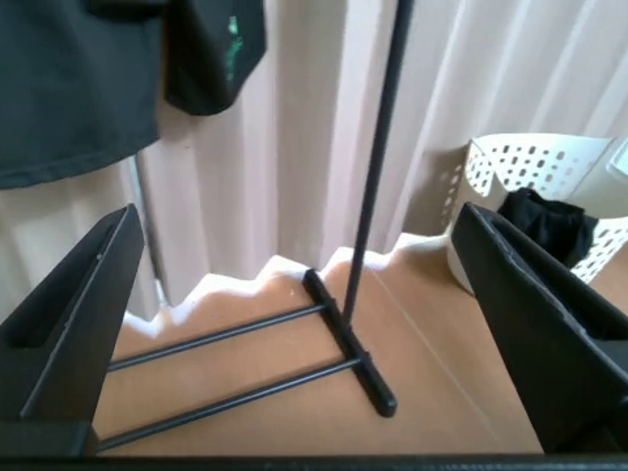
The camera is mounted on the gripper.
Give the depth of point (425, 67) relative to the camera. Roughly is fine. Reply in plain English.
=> Along the camera's viewing axis, point (425, 67) is 35 inches out.
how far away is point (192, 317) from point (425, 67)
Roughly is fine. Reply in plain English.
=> The distance of point (425, 67) from point (192, 317) is about 30 inches.
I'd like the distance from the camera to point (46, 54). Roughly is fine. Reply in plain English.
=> The image puts point (46, 54) at a depth of 12 inches.
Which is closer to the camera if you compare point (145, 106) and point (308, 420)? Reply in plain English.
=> From the camera's viewpoint, the closer of point (145, 106) and point (308, 420) is point (145, 106).
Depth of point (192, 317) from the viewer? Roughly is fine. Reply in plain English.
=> The depth of point (192, 317) is 41 inches.
